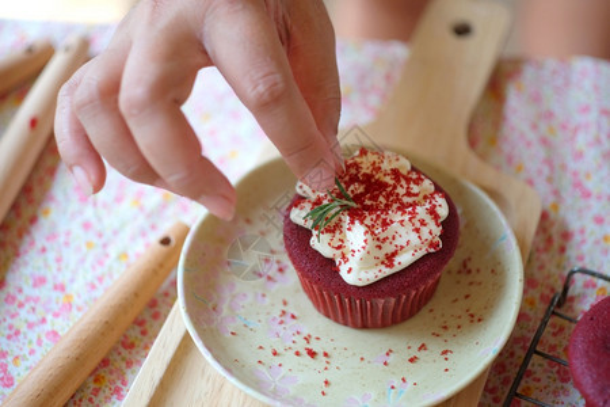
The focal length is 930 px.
The camera is separated from the cupcake at (372, 240) by 36.6 cm.
The z-distance from the camera to the red paper cupcake liner at (369, 307) is 37.5 cm.
Looking through the camera, the white frosting swirl at (377, 217) is about 37.3 cm away.
The photo places the rosemary sprig at (330, 209) at a depth of 37.2 cm.
From the look of it, the surface at (33, 137) is 45.7 cm from the camera.
Going straight from the cupcake at (372, 240) to the white frosting swirl at (377, 217) covers 1.2 cm.
The z-distance from the camera to the surface at (271, 183) is 42.9 cm.
